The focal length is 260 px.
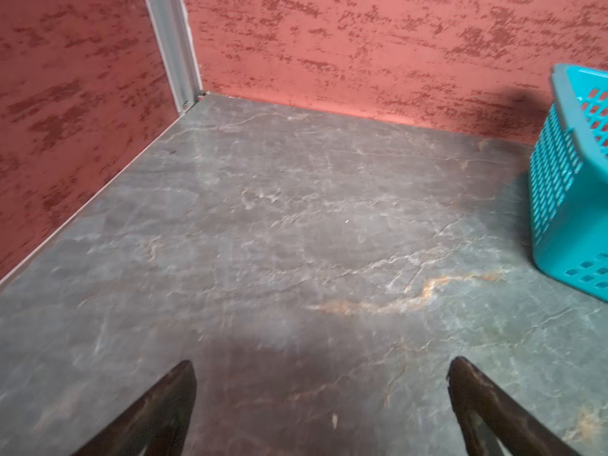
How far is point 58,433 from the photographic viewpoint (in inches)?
5.58

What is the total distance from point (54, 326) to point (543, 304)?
358mm

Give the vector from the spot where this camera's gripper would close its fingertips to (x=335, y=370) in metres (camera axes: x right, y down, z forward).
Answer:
(0.013, 0.035, 0.067)

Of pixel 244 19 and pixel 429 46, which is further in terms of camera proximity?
pixel 244 19

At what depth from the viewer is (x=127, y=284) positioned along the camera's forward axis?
0.20 m

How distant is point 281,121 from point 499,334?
0.33 metres

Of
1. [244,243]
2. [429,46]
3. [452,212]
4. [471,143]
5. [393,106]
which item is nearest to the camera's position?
[244,243]

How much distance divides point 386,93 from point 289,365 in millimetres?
380

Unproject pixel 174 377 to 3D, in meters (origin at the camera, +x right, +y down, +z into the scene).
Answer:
(-0.042, 0.046, 0.087)

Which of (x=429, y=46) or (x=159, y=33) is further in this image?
(x=159, y=33)

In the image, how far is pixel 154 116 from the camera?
15.34 inches

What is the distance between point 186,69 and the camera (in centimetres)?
40.7

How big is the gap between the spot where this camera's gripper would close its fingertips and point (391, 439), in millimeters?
87

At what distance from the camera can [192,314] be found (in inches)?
7.27

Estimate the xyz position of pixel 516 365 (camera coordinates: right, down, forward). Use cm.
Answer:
(14.6, 8.9, 16.6)

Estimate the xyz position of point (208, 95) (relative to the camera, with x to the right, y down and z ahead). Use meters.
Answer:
(-0.144, -0.189, 0.401)

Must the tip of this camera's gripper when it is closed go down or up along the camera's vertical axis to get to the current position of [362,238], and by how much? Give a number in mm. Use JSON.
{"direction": "up", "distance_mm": 40}

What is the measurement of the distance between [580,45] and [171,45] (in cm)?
54.9

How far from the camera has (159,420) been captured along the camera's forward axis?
7.8 cm

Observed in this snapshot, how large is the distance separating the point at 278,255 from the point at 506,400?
171mm

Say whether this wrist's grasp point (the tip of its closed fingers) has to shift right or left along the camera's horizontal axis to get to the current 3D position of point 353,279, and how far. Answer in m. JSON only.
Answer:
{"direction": "right", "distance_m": 0.034}

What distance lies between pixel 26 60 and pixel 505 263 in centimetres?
45.2

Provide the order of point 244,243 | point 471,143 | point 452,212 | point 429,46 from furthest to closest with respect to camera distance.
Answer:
point 471,143 > point 429,46 > point 452,212 > point 244,243

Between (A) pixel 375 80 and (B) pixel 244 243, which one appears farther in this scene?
(A) pixel 375 80

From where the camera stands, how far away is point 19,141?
0.787ft

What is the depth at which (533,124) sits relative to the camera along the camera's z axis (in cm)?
37.3

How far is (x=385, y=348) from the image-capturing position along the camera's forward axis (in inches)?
6.76
